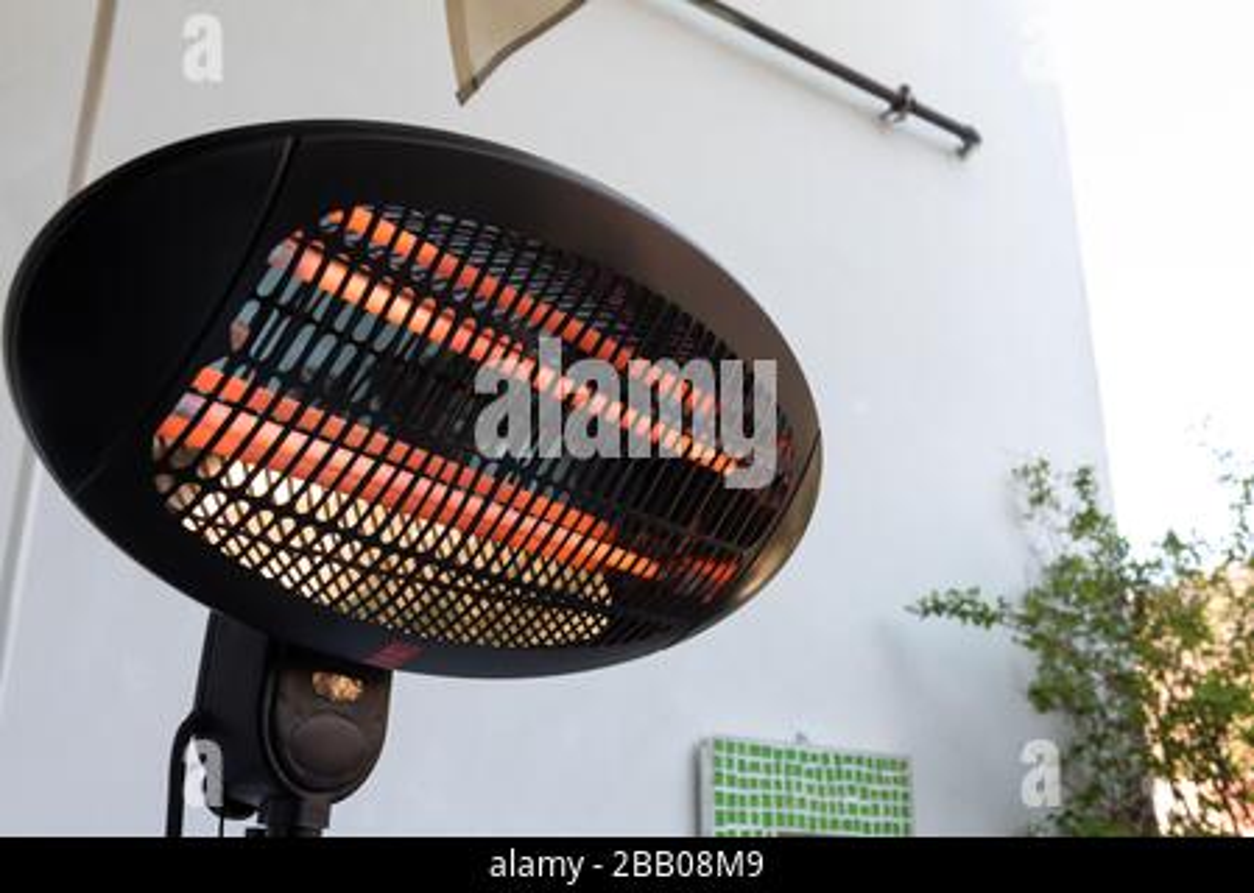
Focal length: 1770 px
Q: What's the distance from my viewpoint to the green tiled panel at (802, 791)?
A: Somewhere near 351.7 centimeters.
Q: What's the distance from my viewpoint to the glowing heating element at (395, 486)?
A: The glowing heating element at (395, 486) sits about 98.1 centimeters away.
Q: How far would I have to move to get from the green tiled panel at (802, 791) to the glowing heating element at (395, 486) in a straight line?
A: Just about 266.4 centimeters.
